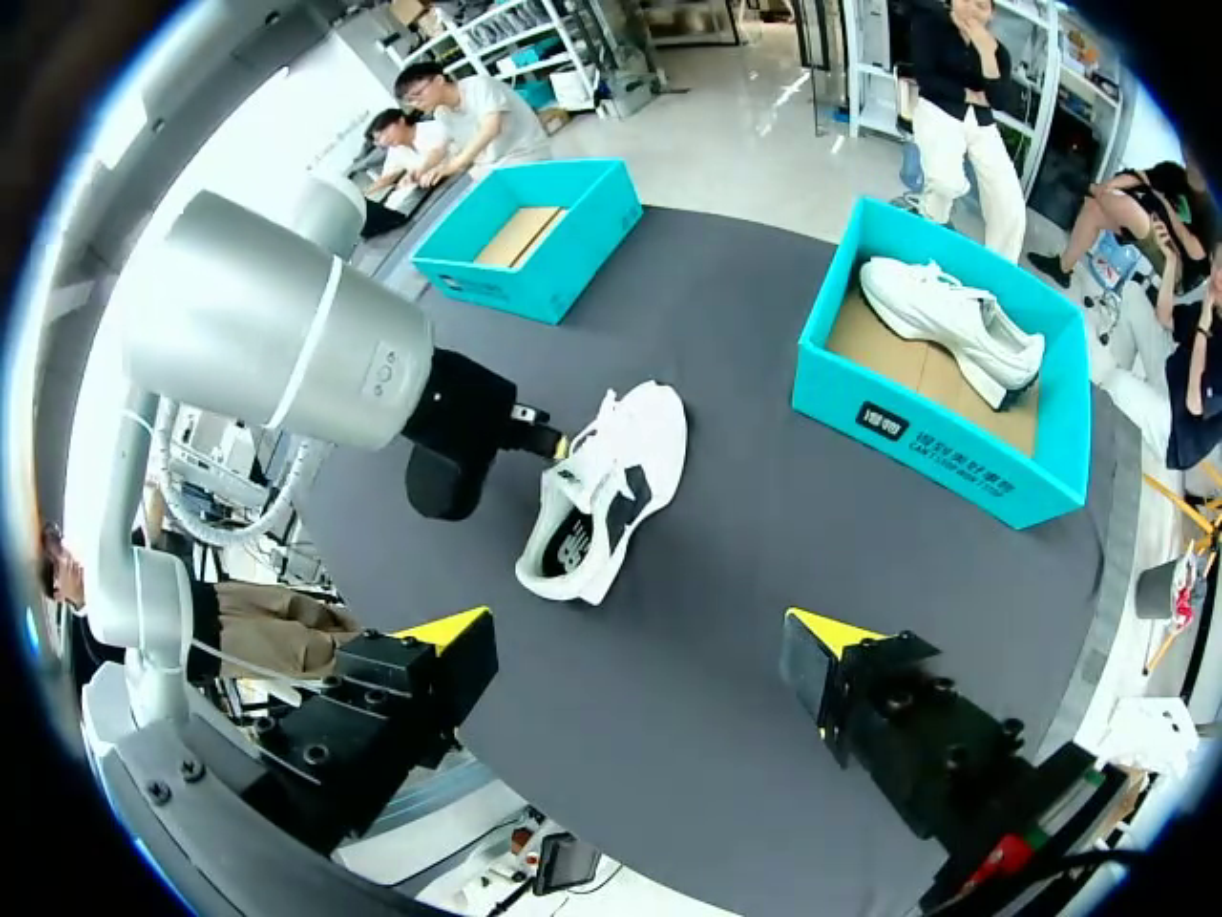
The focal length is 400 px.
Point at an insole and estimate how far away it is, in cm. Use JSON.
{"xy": [569, 543], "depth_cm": 46.6}
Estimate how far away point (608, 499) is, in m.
0.425
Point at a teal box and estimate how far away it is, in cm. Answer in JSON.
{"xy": [592, 190], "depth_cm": 52.9}
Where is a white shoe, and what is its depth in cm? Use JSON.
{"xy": [621, 472], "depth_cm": 44.5}
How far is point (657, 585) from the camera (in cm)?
46.3
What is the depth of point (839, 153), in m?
1.605
